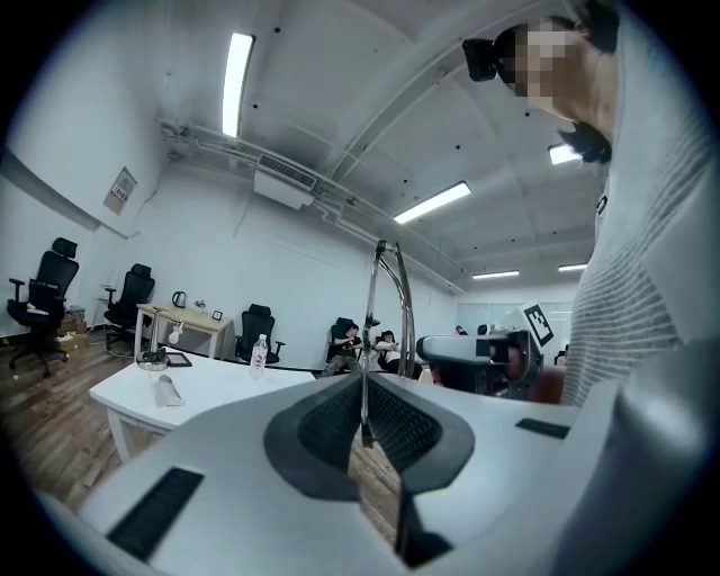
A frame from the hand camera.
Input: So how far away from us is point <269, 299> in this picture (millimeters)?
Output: 2659 mm
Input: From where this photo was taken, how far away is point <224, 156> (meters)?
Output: 2.068 m
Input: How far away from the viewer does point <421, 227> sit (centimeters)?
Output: 396.4 cm
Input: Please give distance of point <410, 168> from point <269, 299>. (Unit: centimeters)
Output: 321.4 cm
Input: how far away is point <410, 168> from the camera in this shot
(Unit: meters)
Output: 2.400 m
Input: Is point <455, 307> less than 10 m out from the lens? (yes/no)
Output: yes
